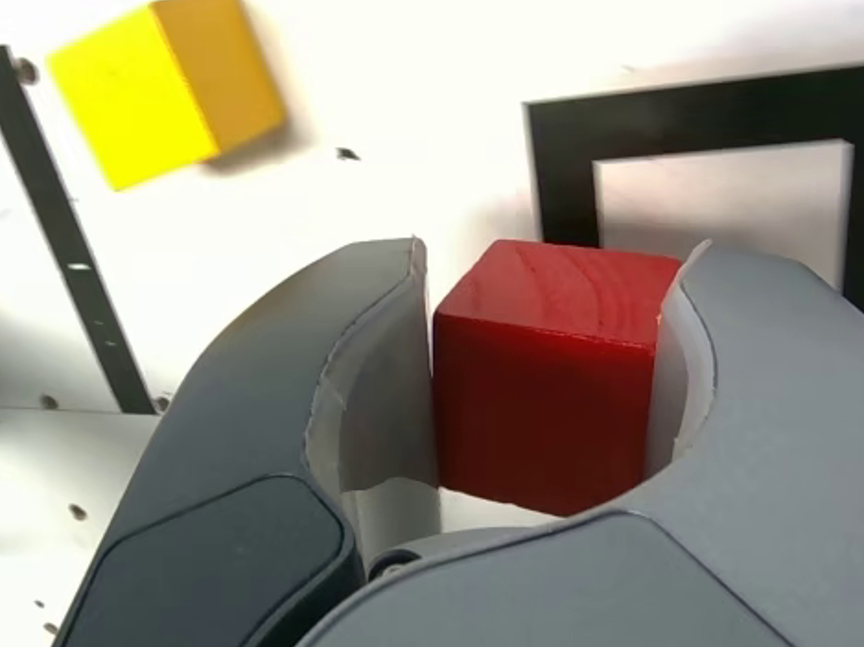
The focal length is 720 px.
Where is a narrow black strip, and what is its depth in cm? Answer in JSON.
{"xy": [8, 100], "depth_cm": 25.1}
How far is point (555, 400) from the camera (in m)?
0.122
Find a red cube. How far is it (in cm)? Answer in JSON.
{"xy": [544, 334], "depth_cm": 12.0}
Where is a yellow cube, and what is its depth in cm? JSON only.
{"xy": [166, 89], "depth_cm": 18.3}
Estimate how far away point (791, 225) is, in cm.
19.0
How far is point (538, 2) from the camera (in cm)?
18.4
